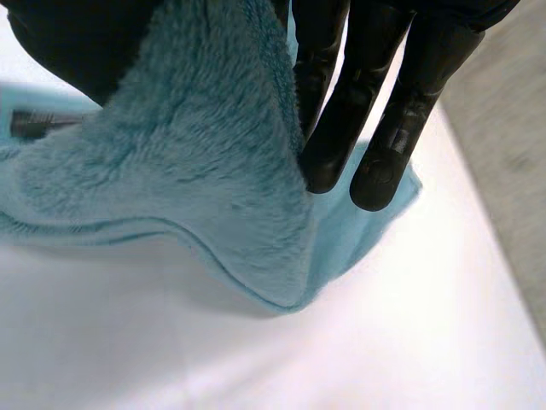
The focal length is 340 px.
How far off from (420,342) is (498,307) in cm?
21.7

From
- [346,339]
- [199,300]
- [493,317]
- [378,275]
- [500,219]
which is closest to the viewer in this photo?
[199,300]

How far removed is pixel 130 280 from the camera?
19.4 cm

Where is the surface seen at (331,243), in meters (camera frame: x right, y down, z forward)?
(0.054, 0.036, 0.295)

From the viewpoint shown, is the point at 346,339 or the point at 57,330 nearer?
the point at 57,330

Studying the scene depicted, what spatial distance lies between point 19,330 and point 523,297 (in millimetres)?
640

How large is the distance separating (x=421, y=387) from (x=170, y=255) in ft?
0.892

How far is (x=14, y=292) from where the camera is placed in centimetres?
16.2

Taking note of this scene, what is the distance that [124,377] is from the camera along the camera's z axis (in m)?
0.177

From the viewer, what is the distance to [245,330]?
0.228 meters

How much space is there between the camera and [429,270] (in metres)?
0.393

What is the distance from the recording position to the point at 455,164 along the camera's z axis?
0.548m

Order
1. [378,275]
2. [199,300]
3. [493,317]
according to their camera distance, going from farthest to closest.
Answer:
[493,317] > [378,275] > [199,300]

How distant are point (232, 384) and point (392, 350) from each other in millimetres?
169

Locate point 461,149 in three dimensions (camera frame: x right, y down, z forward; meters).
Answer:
(0.327, -0.090, 0.572)

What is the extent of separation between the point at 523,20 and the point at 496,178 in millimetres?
234

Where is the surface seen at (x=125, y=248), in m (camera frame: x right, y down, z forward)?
(-0.085, 0.028, 0.199)

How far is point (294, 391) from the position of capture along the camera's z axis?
0.235m

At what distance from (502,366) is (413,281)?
0.190 m

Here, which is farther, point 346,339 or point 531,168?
point 531,168

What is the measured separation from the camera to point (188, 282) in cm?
21.4

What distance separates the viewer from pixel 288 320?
252 millimetres

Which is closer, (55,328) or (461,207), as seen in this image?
(55,328)
